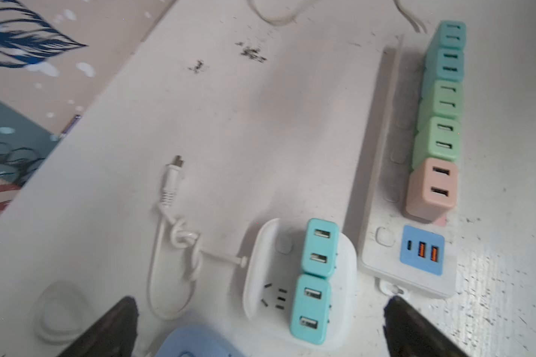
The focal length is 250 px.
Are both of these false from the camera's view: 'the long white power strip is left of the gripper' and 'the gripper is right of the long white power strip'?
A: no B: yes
B
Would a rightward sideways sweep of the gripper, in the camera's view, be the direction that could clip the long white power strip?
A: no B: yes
B
